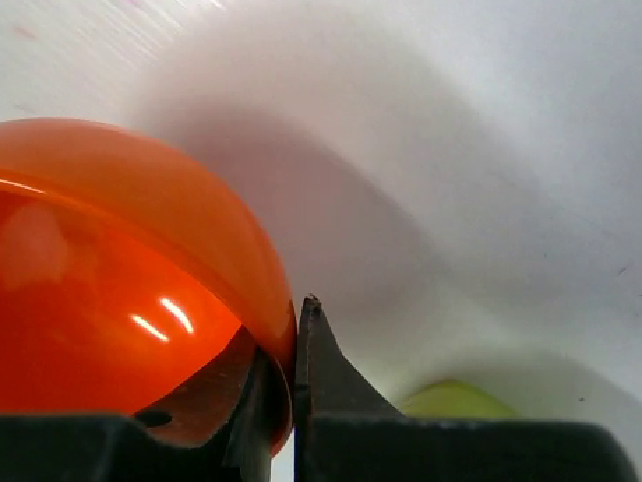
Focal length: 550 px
In this photo, of the point at (127, 352) and the point at (565, 49), the more distant one is the point at (127, 352).
From where the picture was taken, the point at (420, 319) is about 19.8 cm away.
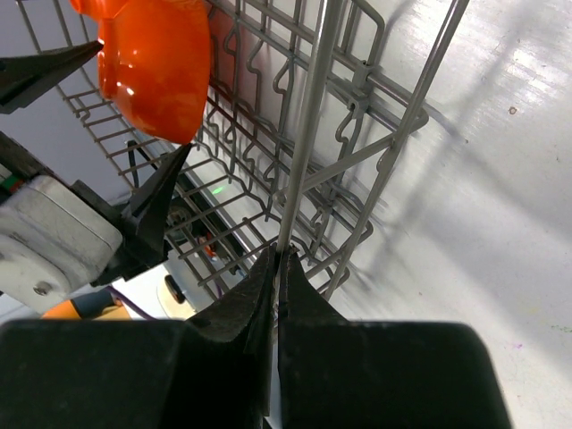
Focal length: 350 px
In this photo, of the point at (250, 14) and the point at (508, 86), the more distant one is the point at (250, 14).
From where the picture was taken, the point at (425, 182) is about 18.3 cm away.
